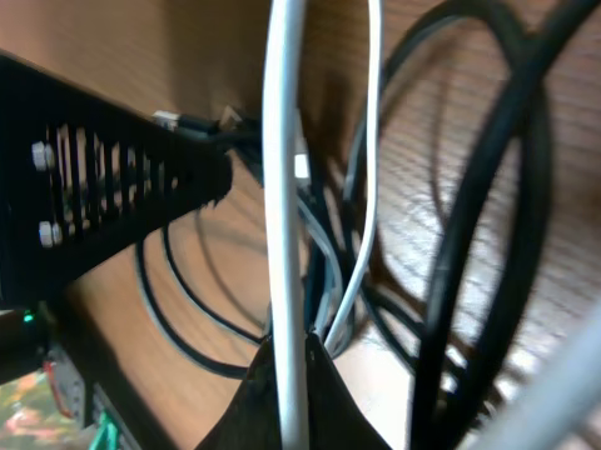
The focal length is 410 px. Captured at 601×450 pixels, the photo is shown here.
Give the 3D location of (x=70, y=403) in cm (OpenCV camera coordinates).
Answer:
(-20.1, 15.6, 34.5)

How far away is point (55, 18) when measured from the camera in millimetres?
297

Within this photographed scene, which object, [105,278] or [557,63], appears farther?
[105,278]

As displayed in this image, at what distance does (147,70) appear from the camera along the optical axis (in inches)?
8.97

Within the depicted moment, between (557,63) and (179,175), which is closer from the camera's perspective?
(557,63)

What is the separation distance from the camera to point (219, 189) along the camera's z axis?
5.67 inches

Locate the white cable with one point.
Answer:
(283, 189)

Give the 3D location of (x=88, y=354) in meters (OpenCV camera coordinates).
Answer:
(-0.187, 0.114, 0.348)

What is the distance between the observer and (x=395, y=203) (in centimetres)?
14.3

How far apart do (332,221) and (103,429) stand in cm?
27.9

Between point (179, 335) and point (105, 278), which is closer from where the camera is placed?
point (179, 335)

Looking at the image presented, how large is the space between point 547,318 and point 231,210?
13.8 cm

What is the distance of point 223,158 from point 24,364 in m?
0.34

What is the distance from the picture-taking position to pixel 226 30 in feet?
0.59

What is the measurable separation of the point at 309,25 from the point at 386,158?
0.193 feet

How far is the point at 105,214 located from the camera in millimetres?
118

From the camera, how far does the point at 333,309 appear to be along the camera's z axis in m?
0.16

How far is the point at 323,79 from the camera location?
6.00 inches
